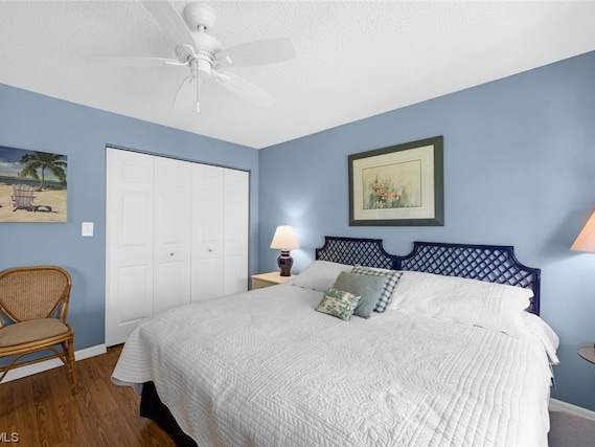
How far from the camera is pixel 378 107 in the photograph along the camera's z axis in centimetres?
275

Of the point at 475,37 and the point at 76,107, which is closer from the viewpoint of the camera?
the point at 475,37

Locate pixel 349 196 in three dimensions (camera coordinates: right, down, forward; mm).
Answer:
(579, -305, 3158)

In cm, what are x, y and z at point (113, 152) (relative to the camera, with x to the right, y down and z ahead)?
(-191, -73, 278)

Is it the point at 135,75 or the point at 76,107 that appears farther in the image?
the point at 76,107

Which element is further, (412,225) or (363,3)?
(412,225)

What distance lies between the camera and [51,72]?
2.01m

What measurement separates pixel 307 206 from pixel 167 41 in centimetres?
229

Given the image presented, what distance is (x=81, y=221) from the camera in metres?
2.56

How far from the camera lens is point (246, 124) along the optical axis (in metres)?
3.13

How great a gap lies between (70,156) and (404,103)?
316 centimetres

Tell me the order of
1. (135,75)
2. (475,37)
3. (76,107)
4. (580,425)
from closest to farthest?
(580,425) < (475,37) < (135,75) < (76,107)

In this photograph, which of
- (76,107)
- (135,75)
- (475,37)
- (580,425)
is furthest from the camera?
(76,107)

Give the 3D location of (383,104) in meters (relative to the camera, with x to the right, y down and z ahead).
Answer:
(0.81, -1.13, 2.68)

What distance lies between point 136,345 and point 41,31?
1.99 metres

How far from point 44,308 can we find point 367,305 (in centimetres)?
267

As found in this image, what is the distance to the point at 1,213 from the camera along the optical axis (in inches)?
83.6

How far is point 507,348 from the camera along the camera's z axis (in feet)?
5.00

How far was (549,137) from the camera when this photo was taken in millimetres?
2063

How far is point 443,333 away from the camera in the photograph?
66.9 inches

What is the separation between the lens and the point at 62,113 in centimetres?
244

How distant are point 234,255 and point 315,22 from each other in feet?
9.92

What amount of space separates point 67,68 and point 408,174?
9.59 ft
